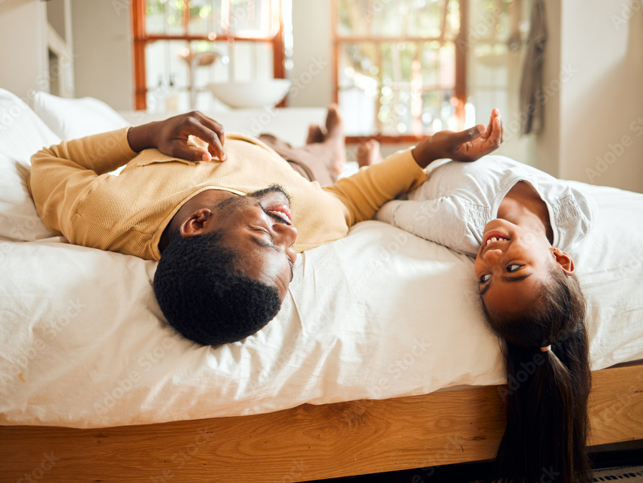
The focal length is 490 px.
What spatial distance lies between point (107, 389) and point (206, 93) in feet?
11.7

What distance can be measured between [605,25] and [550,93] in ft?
1.57

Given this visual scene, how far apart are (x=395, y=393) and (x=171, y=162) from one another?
0.65m

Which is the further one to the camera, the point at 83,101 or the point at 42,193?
the point at 83,101

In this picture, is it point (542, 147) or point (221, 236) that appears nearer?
point (221, 236)

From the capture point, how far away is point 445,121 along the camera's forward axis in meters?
4.20

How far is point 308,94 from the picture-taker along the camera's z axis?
3867mm

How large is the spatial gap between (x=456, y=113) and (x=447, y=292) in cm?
372

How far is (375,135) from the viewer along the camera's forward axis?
13.3 feet

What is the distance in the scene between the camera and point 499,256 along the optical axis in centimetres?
80

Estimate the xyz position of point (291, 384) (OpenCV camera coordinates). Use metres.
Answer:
(-0.04, 0.21, 0.72)

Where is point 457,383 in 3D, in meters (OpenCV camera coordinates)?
(0.22, 0.23, 0.79)

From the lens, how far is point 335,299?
30.3 inches

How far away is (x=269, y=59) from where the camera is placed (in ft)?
12.9

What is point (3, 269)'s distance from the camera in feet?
2.40

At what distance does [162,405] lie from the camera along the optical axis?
2.26ft

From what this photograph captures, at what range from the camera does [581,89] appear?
3.02m

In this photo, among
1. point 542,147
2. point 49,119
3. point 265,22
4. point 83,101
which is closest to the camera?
point 49,119

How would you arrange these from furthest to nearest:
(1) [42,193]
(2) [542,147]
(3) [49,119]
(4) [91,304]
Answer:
(2) [542,147]
(3) [49,119]
(1) [42,193]
(4) [91,304]

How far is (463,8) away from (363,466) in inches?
163

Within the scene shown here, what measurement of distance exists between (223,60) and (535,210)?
6.69 ft

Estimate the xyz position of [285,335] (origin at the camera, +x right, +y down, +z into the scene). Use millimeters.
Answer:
(-55, 141, 741)

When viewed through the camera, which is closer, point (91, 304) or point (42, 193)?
point (91, 304)
